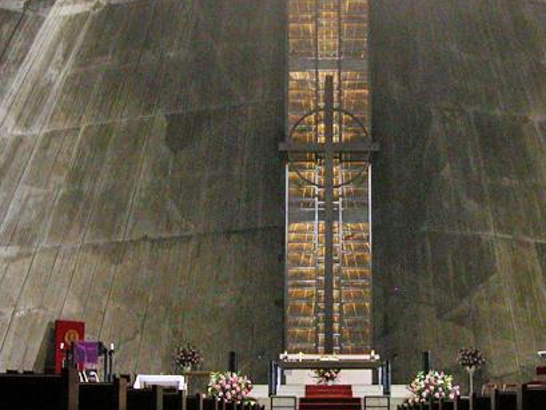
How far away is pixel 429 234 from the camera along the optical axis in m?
18.3

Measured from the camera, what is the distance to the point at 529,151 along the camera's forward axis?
17256 mm

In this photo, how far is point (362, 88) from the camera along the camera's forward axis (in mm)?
18665

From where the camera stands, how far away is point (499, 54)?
17.0m

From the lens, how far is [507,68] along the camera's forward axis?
16981 millimetres

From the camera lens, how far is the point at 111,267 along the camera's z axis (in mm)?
17841

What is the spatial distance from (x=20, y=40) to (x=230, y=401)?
6.19m

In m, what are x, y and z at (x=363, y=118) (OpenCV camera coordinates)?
(1.48, -1.42, 18.66)

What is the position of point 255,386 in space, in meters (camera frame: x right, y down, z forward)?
(-0.26, 2.73, 17.27)

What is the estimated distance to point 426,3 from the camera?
17.9 metres

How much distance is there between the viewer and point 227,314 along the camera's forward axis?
18182 millimetres

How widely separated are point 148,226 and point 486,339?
18.3 feet

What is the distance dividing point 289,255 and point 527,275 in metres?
3.75

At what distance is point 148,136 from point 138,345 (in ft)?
10.6

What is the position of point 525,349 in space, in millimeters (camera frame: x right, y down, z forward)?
(3869, 2212, 17433)

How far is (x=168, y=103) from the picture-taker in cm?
1784

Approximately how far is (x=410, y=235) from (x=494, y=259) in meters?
1.44

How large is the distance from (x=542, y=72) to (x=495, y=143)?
1.55 metres
